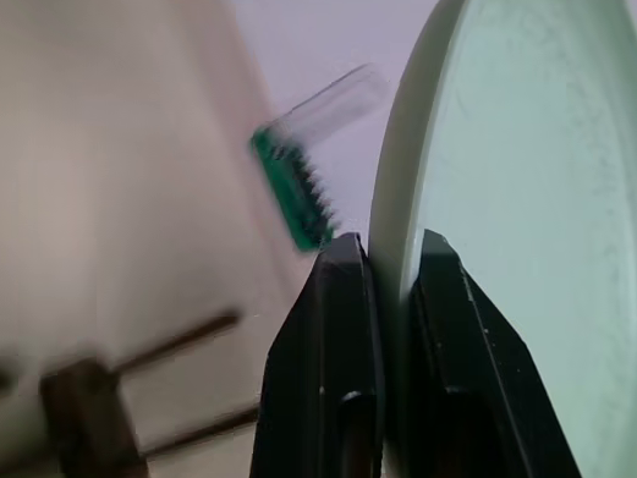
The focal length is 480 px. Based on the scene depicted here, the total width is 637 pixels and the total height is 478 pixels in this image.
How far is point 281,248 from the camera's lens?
50.8 cm

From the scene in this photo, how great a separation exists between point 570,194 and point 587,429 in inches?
3.32

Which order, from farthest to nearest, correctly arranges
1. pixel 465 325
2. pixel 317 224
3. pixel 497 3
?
pixel 317 224
pixel 497 3
pixel 465 325

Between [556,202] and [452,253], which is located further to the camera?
[556,202]

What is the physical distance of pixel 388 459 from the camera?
73mm

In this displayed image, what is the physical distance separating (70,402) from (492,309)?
0.207 meters

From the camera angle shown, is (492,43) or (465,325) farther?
(492,43)

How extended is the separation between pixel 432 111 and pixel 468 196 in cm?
5.9

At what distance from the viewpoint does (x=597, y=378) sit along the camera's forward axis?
18.2 cm

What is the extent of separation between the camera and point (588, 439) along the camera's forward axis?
172mm

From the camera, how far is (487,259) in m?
0.135

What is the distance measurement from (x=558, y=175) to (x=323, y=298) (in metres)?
0.133

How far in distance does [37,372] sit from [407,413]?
0.209 meters

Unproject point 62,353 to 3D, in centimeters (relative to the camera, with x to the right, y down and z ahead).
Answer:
(-12.3, 5.5, 23.5)

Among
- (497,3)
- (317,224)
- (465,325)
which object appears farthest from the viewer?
(317,224)

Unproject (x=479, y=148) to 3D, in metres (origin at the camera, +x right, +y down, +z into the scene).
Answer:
(0.045, -0.025, 0.134)

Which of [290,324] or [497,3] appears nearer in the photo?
[290,324]

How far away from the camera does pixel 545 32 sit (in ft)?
0.501

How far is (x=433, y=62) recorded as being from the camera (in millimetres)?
81

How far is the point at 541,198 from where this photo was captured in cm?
16.0

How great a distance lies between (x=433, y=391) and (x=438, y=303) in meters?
0.013

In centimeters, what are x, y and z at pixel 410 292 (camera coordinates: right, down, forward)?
(1.4, 0.8, 7.4)

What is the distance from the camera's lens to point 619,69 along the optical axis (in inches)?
7.22
